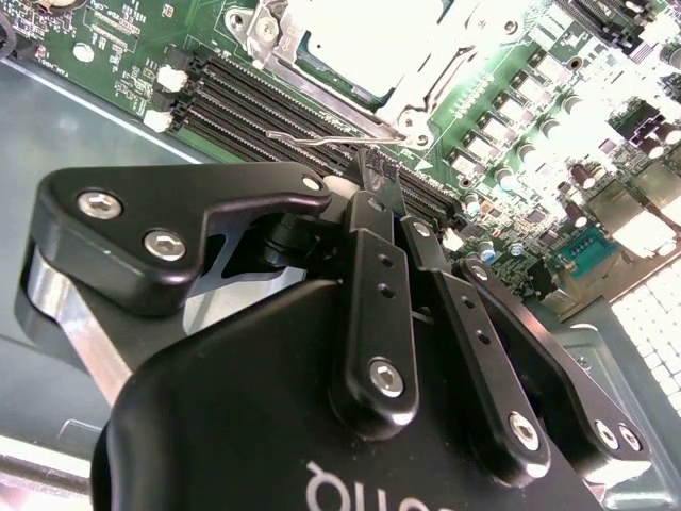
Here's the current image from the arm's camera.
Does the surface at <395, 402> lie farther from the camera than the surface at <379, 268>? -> no
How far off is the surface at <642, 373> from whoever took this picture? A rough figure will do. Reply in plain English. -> It's 18cm away.
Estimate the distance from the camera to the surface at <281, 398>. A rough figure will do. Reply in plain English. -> The depth is 7cm.
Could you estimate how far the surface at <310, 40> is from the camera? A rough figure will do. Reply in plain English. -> Approximately 17cm.
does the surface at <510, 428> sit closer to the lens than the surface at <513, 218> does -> yes
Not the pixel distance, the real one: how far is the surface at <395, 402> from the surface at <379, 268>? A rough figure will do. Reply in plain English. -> The distance is about 4cm.
